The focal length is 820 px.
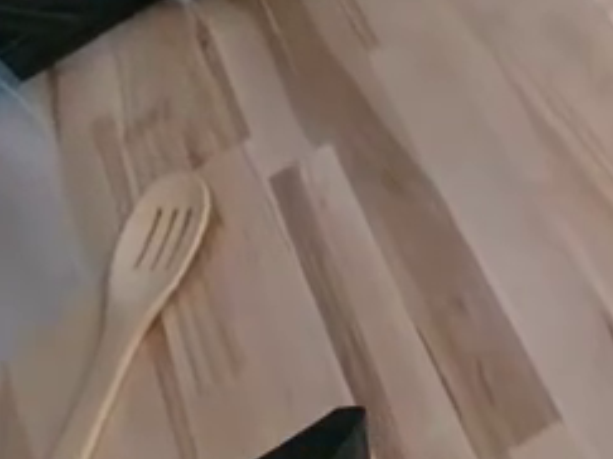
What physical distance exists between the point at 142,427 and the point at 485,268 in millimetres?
207

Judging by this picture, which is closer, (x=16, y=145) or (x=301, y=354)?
(x=301, y=354)

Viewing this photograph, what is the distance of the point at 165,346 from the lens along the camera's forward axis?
0.495 meters

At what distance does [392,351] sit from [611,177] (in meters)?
0.145

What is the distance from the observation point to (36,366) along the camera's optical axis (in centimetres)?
53.5

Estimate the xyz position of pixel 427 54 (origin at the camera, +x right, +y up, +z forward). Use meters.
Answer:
(0.076, 0.109, 0.516)

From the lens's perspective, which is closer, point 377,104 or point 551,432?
point 551,432

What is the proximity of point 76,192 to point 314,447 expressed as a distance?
0.536 meters

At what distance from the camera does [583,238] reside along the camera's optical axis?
396 mm

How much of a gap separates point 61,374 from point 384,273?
206 millimetres

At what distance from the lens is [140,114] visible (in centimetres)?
61.7

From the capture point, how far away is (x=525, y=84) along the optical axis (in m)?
0.466

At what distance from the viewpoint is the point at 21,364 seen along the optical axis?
543mm

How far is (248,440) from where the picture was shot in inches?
17.08

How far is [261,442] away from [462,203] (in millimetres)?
165

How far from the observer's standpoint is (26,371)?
0.537m

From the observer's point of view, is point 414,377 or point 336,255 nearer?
point 414,377

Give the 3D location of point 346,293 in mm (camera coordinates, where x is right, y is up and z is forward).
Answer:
(23, -35, 451)

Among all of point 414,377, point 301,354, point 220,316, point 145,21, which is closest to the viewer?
point 414,377

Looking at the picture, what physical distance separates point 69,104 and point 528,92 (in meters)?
0.354

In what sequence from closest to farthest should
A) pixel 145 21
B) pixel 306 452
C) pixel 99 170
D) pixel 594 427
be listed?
1. pixel 306 452
2. pixel 594 427
3. pixel 99 170
4. pixel 145 21

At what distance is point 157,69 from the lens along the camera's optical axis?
636 millimetres

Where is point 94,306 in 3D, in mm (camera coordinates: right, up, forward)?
(-123, -48, 539)
